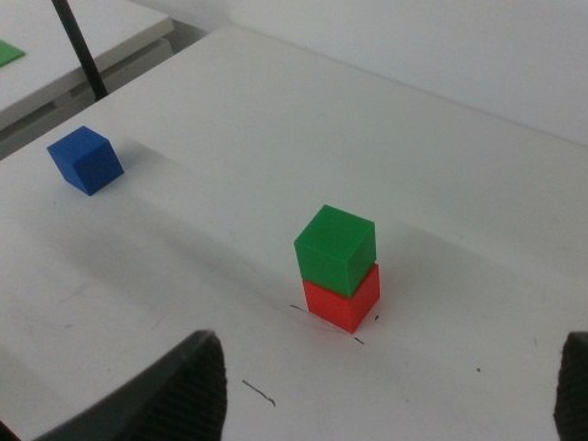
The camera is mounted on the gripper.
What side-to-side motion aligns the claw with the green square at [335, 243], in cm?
Left by 3.2 cm
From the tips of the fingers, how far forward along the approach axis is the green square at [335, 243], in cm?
32.0 cm
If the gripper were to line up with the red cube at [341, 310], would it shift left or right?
Left
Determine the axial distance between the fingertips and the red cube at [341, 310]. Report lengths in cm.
33.7 cm
